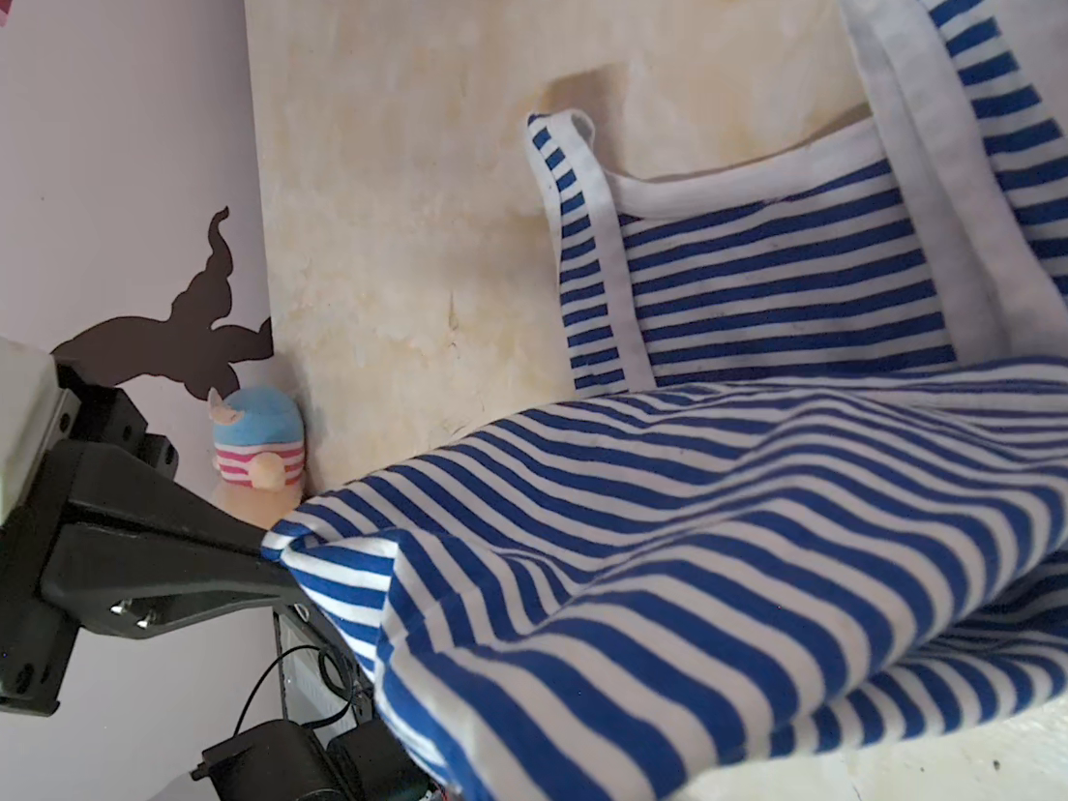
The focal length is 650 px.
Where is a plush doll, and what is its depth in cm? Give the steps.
Location: (253, 417)
Edges: (215, 459), (302, 455)
Size in pixels = √((302 - 215)² + (459 - 455)²) = 87 px
Real size ≈ 7.2 cm
Depth = focal length · real size / size in pixels = 650 · 7.2 / 87 = 53.8 cm
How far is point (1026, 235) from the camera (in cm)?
17.3
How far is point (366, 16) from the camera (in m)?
0.422
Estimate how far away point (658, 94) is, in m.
0.263
